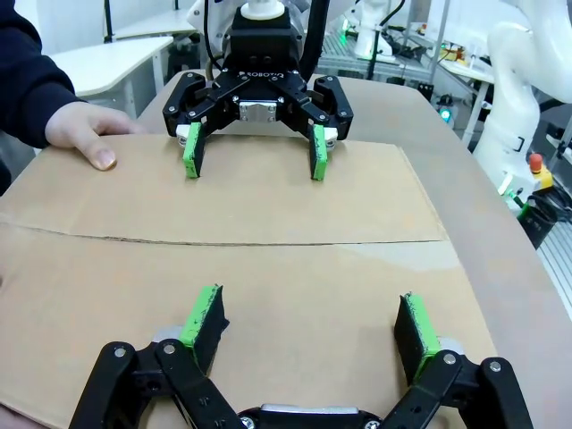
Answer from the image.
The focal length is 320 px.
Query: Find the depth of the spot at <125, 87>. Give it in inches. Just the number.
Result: 32.2
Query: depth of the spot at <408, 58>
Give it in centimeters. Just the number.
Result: 152.0
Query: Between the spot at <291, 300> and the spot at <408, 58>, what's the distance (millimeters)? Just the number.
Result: 1774
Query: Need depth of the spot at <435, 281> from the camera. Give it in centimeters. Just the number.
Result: 15.9
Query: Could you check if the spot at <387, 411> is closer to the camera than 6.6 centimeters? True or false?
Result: false
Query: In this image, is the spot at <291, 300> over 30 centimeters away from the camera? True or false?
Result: false
